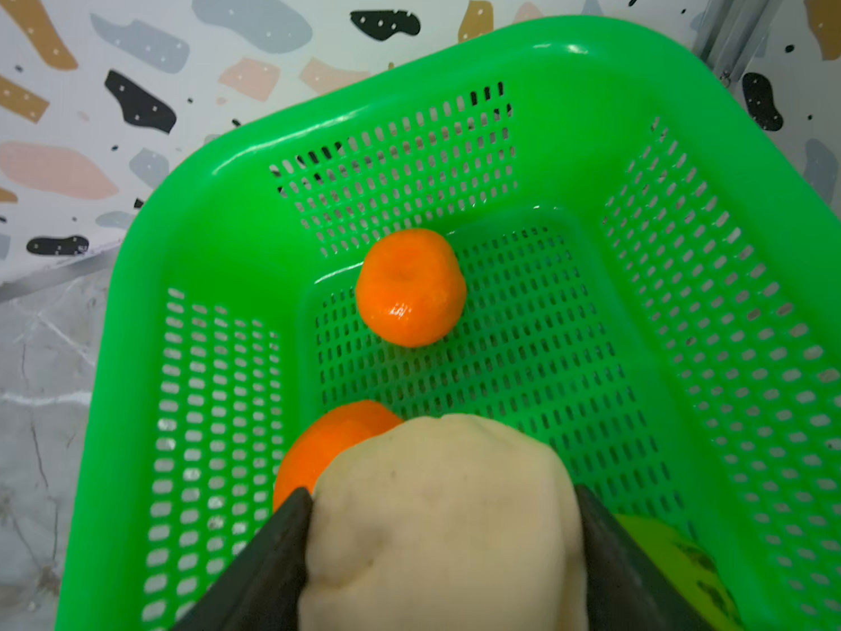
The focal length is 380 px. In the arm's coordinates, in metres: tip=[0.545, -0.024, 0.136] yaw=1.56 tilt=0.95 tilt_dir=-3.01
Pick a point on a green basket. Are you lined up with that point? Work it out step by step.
Green basket: pixel (552, 53)
Where the gripper would land if it went straight down: (484, 504)
Gap right in the picture ≈ 0.049 m
Gap up in the picture ≈ 0.178 m
Picture right, in the arm's axes = (cos(yaw), sin(yaw)) = (cos(1.56), sin(1.56)) = (0.011, 1.000)
Picture up, in the arm's axes = (-sin(yaw), cos(yaw)) = (-1.000, 0.011)
Move = gap right * picture right + gap up * picture up = 0.049 * (0.011, 1.000) + 0.178 * (-1.000, 0.011) = (-0.177, 0.051) m
New position = tip + move = (0.545, -0.024) + (-0.177, 0.051) = (0.368, 0.027) m
Distance to move = sqrt((-0.177)^2 + 0.051^2) = 0.184 m
Lined up (within 0.02 m)? 0.184 >= 0.02, so no
